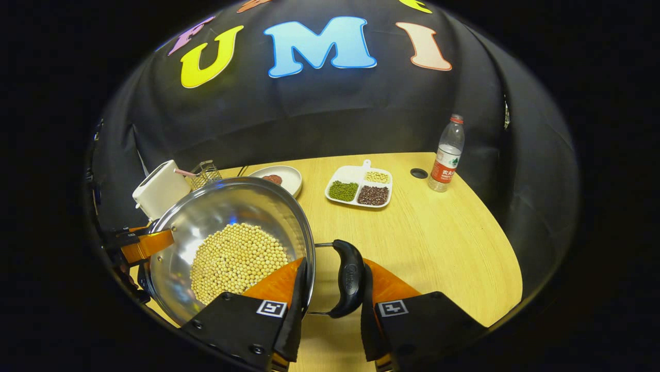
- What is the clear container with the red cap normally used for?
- It is normally used for holding something to drink.
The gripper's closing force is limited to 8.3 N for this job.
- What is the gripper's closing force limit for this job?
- The gripper's closing force is limited to 8.3 N.
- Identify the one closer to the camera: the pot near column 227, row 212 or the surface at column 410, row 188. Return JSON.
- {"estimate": "pot near column 227, row 212"}
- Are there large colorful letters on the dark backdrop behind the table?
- Yes, there are.
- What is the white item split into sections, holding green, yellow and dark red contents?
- A divided dish
